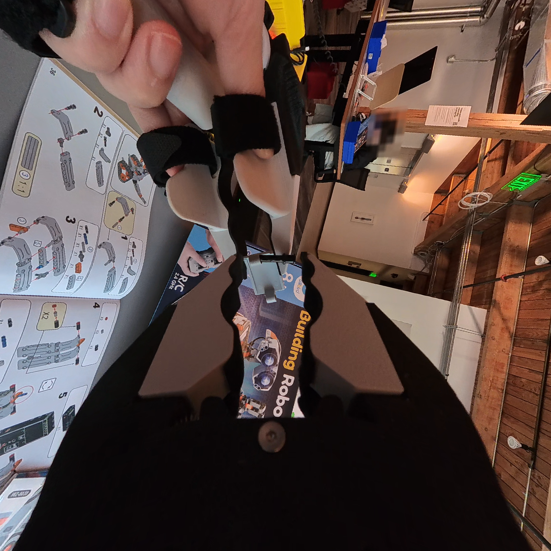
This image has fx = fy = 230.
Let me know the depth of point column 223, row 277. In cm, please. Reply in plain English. Point column 223, row 277 appears at a camera distance of 10.9 centimetres.
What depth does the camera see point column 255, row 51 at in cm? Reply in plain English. Relative to the camera, point column 255, row 51 sits at a depth of 9.2 centimetres.
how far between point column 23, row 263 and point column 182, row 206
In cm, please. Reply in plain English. The segment joining point column 23, row 263 and point column 182, row 206 has a length of 14.6 centimetres.
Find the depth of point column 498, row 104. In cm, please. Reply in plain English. From the viewpoint of this photo, point column 498, row 104 is 438.7 centimetres away.
